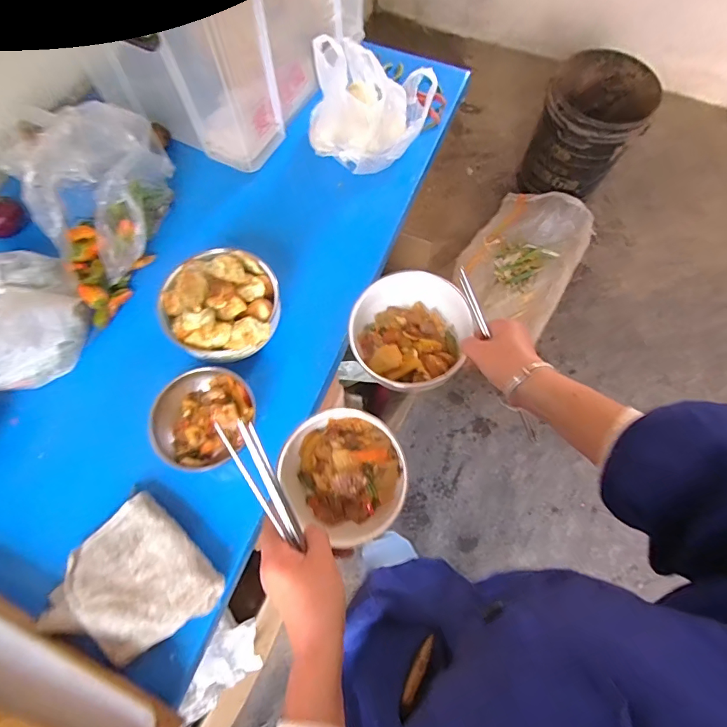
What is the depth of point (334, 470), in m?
0.46
